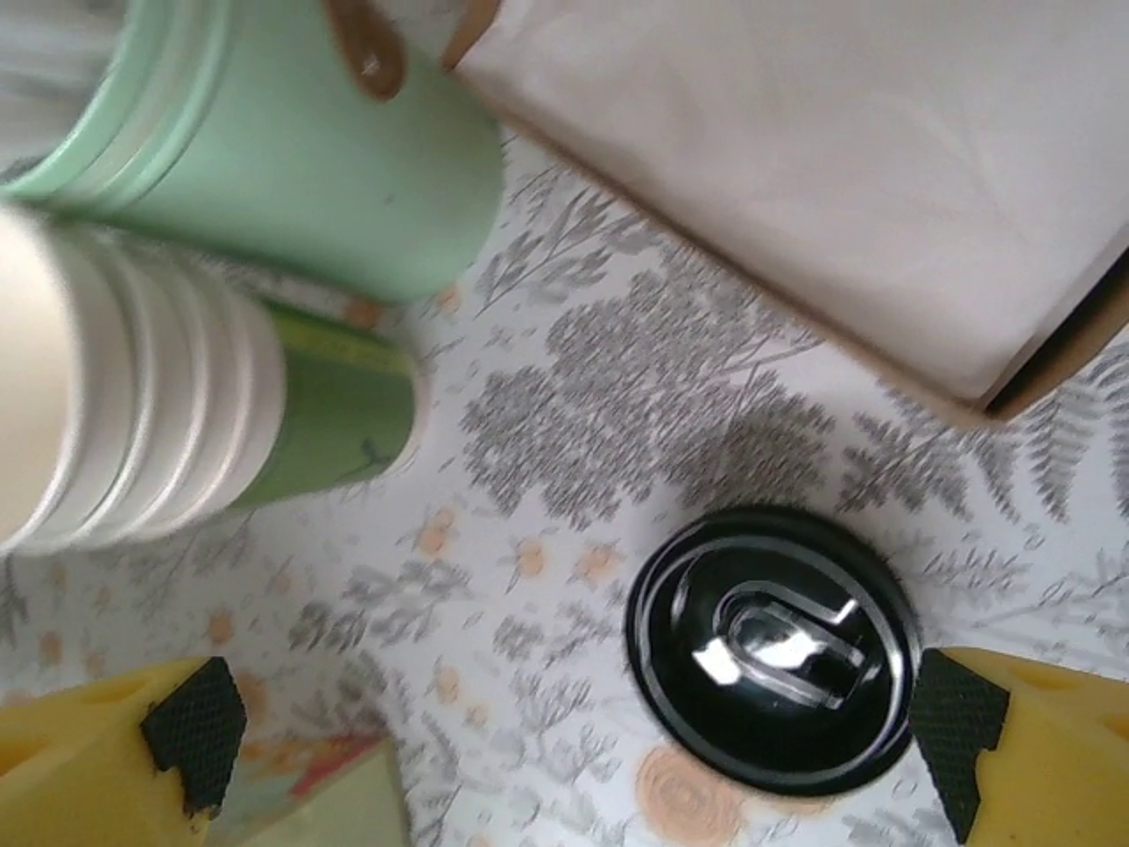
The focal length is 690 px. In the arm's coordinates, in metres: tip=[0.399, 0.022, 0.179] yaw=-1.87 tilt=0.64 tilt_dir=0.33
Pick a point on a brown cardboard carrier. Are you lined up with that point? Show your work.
Brown cardboard carrier: at (1099, 318)
Going straight down, the gripper lands at: (743, 560)
Offset right in the picture ≈ 0.091 m
Offset up in the picture ≈ 0.064 m
Picture right, in the arm's axes = (cos(yaw), sin(yaw)) = (cos(-1.87), sin(-1.87)) = (-0.295, -0.956)
Picture up, in the arm's axes = (-sin(yaw), cos(yaw)) = (0.956, -0.295)
Move = offset right × picture right + offset up × picture up = 0.091 × (-0.295, -0.956) + 0.064 × (0.956, -0.295) = (0.034, -0.106) m
Target = tip + move = (0.399, 0.022) + (0.034, -0.106) = (0.433, -0.084) m
Distance to move = √(0.034² + (-0.106)²) = 0.111 m
Lined up (within 0.02 m)? 0.111 ≥ 0.02, so no
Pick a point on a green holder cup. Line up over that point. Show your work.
Green holder cup: at (260, 131)
Going straight down, the gripper lands at: (743, 560)
Offset right in the picture ≈ -0.106 m
Offset up in the picture ≈ 0.121 m
Picture right, in the arm's axes = (cos(yaw), sin(yaw)) = (cos(-1.87), sin(-1.87)) = (-0.295, -0.956)
Picture up, in the arm's axes = (-sin(yaw), cos(yaw)) = (0.956, -0.295)
Move = offset right × picture right + offset up × picture up = -0.106 × (-0.295, -0.956) + 0.121 × (0.956, -0.295) = (0.147, 0.066) m
Target = tip + move = (0.399, 0.022) + (0.147, 0.066) = (0.546, 0.088) m
Distance to move = √(0.147² + 0.066²) = 0.161 m
Lined up to begin with (within 0.02 m)? 0.161 ≥ 0.02, so no
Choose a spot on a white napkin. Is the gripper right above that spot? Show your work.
White napkin: at (911, 163)
Going straight down, the gripper lands at: (743, 560)
Offset right in the picture ≈ 0.053 m
Offset up in the picture ≈ 0.113 m
Picture right, in the arm's axes = (cos(yaw), sin(yaw)) = (cos(-1.87), sin(-1.87)) = (-0.295, -0.956)
Picture up, in the arm's axes = (-sin(yaw), cos(yaw)) = (0.956, -0.295)
Move = offset right × picture right + offset up × picture up = 0.053 × (-0.295, -0.956) + 0.113 × (0.956, -0.295) = (0.092, -0.084) m
Target = tip + move = (0.399, 0.022) + (0.092, -0.084) = (0.491, -0.062) m
Distance to move = √(0.092² + (-0.084)²) = 0.125 m
Lined up (within 0.02 m)? 0.125 ≥ 0.02, so no
